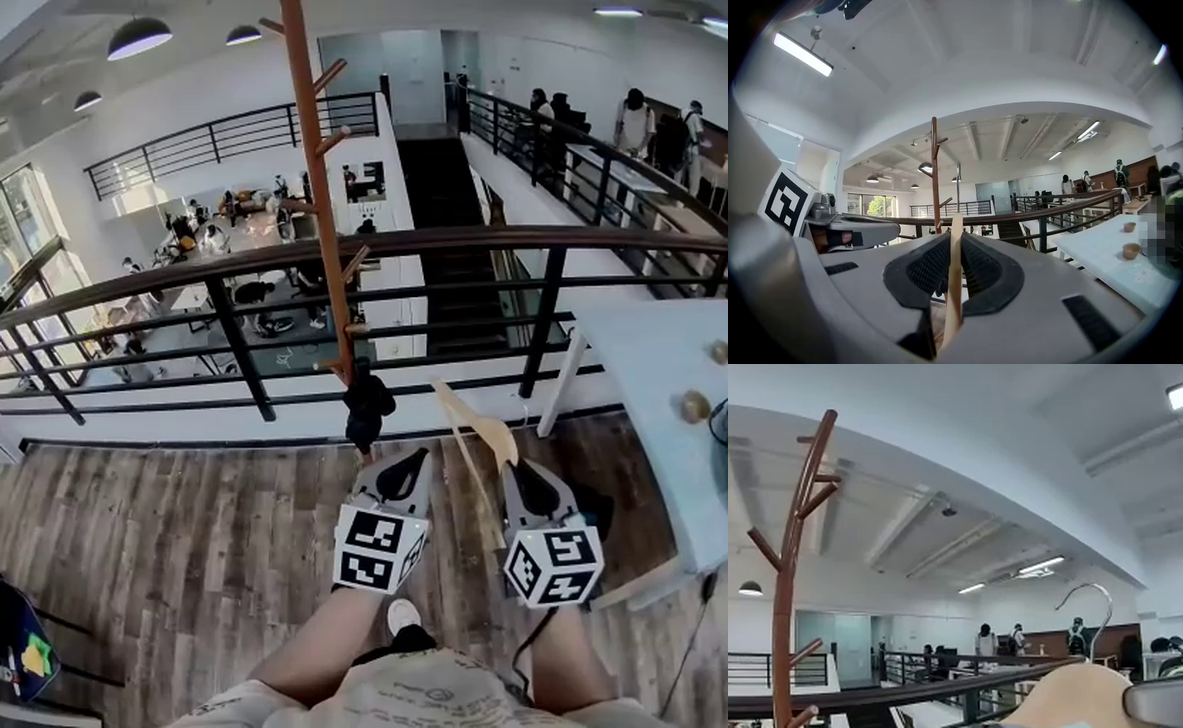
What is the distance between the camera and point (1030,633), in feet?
Approximately 17.2 feet.

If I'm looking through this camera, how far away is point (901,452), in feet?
Approximately 4.2 feet.

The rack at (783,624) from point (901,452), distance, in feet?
Approximately 3.7 feet.

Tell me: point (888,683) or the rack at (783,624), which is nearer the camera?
The rack at (783,624).

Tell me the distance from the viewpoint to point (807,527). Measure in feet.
Approximately 14.6 feet.

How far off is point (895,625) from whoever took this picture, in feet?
Approximately 19.6 feet.

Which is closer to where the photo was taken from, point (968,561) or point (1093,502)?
Point (1093,502).

